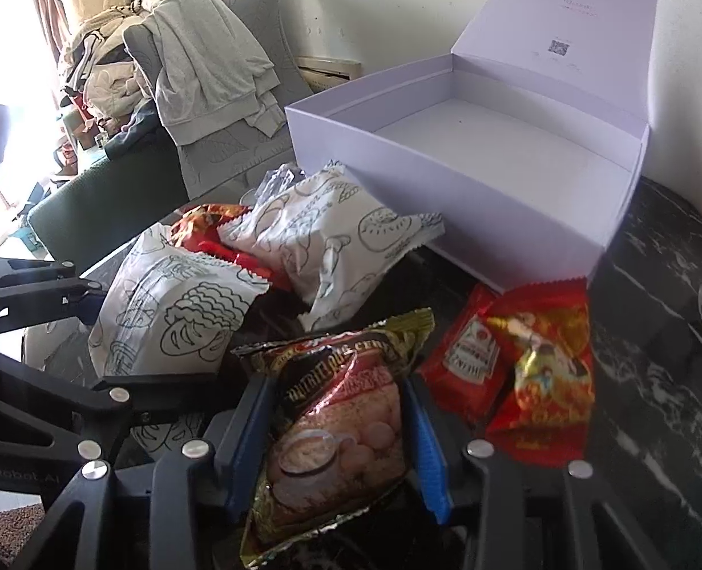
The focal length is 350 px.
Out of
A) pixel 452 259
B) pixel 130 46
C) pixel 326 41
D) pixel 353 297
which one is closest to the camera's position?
pixel 353 297

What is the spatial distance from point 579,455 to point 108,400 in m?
0.183

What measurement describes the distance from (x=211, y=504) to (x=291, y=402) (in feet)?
0.171

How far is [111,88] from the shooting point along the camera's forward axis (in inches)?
55.27

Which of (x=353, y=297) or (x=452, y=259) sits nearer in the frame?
(x=353, y=297)

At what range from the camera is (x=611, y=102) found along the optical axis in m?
0.216

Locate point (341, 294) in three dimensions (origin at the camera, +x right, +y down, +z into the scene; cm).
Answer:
(-0.4, 0.4, 15.4)

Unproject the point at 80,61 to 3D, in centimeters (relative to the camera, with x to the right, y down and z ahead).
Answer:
(-161.2, -137.2, 131.1)

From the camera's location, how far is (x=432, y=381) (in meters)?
0.147

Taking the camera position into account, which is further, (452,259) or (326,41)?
(326,41)

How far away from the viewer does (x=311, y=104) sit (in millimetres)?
242

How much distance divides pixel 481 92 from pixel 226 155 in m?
0.644

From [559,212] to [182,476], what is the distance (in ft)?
0.836

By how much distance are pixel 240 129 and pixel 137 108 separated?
49.07 inches

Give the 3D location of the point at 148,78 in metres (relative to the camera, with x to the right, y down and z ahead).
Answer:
(-0.466, -0.485, 0.612)

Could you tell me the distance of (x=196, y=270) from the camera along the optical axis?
5.01 inches

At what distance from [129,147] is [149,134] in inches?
2.44

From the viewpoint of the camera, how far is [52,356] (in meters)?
0.180

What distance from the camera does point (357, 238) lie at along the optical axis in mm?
154

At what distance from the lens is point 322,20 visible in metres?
0.774

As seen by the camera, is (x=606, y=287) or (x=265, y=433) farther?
(x=606, y=287)

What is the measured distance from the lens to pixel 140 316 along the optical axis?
11.8 cm

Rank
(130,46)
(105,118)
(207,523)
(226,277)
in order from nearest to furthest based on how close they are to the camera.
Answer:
(207,523) → (226,277) → (130,46) → (105,118)
